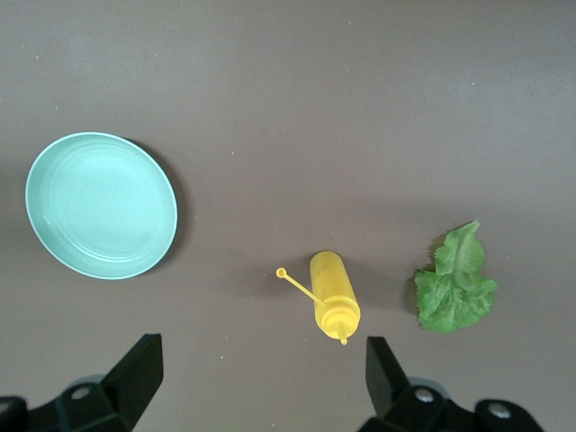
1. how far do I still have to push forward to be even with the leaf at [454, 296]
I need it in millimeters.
Around 325mm
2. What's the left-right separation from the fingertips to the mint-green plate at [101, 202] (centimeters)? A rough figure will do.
24cm left
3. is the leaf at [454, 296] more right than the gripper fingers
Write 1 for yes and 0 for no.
1
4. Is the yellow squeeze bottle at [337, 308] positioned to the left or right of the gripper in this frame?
Right
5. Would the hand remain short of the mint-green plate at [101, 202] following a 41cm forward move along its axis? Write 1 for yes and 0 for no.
0
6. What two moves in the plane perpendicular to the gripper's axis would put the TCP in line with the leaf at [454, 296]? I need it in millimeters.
251mm right, then 93mm down
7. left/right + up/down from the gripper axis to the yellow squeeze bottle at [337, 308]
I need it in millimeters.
60mm right, then 54mm down
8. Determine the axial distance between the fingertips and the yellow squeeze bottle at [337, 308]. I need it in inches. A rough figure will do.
Around 7in
